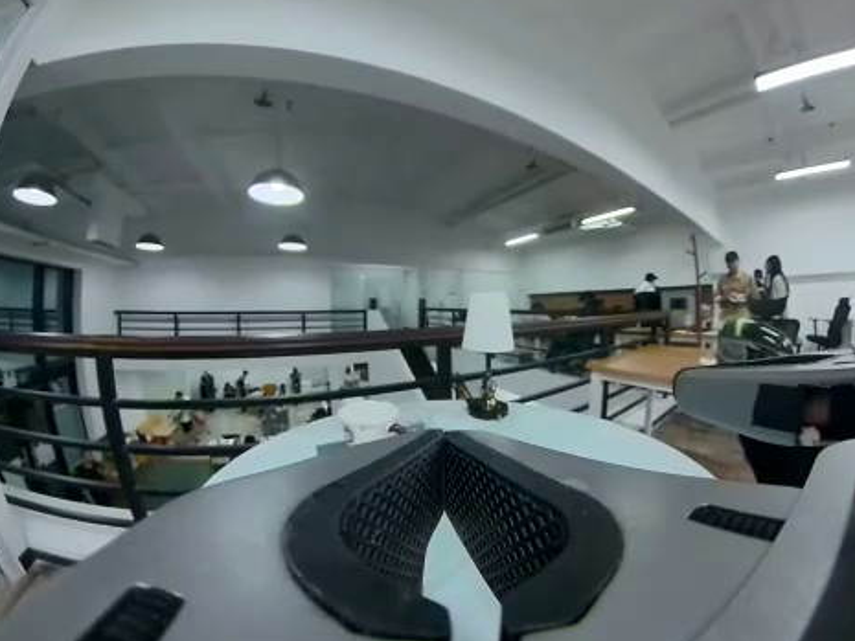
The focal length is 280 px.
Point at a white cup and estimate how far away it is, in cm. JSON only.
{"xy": [366, 419], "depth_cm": 43.0}
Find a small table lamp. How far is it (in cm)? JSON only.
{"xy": [490, 322], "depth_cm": 78.3}
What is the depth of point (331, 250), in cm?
542.3
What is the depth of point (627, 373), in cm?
119.9
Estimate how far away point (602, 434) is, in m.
0.625
